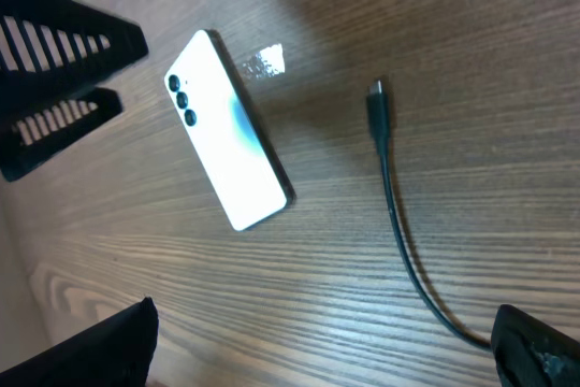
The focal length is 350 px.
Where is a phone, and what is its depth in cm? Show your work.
Position in the image: (203, 82)
Edge pixels: (186, 46), (266, 218)
Apparent span = √((266 − 186)² + (218 − 46)²) = 190 px
Actual span ≈ 14.8 cm
Distance = focal length × actual span / apparent span = 350 × 14.8 / 190 = 27.3 cm
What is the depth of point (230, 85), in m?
0.258
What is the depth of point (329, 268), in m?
0.249
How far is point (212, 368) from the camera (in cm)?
37.9
